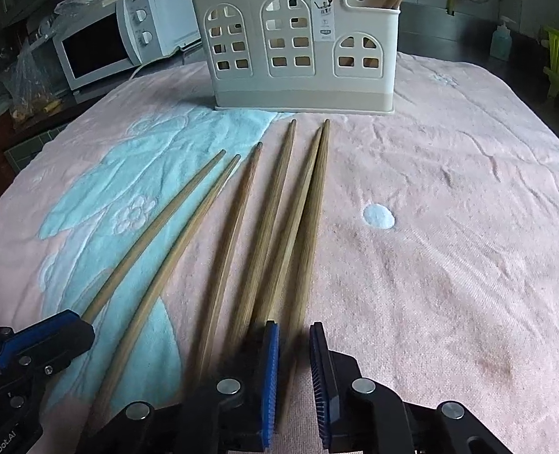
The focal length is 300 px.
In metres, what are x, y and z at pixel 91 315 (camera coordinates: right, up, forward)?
(-0.115, -0.050, 0.146)

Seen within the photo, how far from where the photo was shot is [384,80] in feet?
0.78

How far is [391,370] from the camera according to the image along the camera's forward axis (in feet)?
0.35

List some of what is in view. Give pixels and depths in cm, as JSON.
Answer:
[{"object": "cream utensil holder", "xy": [300, 42], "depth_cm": 23.0}]

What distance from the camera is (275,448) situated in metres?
0.09

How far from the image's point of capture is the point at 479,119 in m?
0.26

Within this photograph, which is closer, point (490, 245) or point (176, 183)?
point (490, 245)

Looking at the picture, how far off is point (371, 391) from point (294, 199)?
135 millimetres

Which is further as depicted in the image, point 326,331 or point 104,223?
point 104,223

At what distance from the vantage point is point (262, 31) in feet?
0.75

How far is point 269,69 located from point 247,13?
0.06 metres

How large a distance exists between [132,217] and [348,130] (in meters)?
0.19

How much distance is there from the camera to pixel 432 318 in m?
0.12

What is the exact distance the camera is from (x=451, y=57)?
1.807 feet

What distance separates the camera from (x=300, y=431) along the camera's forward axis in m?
0.10

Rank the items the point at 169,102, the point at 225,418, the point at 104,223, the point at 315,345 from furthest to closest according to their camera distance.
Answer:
1. the point at 169,102
2. the point at 104,223
3. the point at 315,345
4. the point at 225,418

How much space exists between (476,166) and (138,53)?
88.8 cm

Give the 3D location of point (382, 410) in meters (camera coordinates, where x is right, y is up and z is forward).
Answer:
(0.026, -0.045, 0.059)
